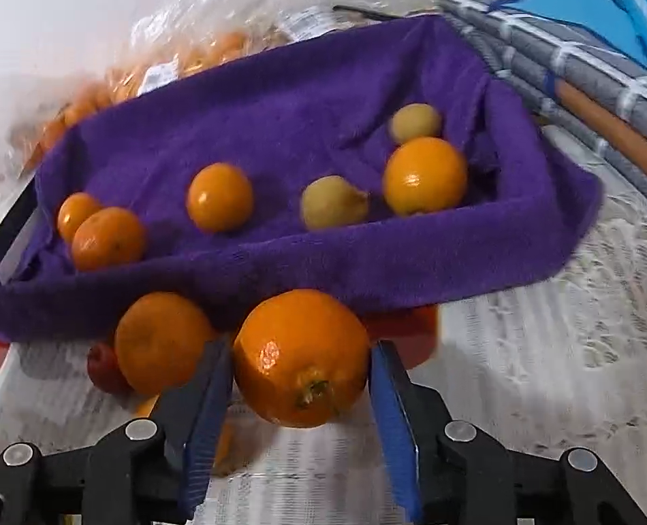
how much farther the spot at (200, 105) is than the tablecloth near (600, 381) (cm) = 19.3
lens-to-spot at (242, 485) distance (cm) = 12.4
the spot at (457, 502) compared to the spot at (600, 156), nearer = spot at (457, 502)
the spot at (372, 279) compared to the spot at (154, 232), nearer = spot at (372, 279)
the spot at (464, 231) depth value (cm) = 12.8
